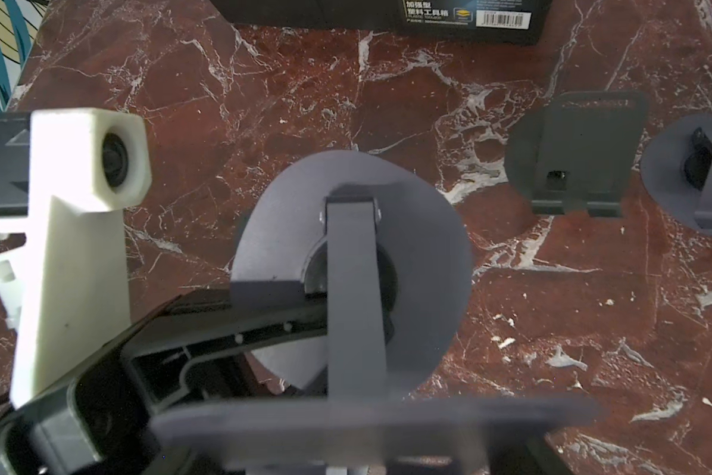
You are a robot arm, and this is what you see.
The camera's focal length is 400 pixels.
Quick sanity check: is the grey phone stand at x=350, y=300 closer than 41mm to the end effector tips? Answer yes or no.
Yes.
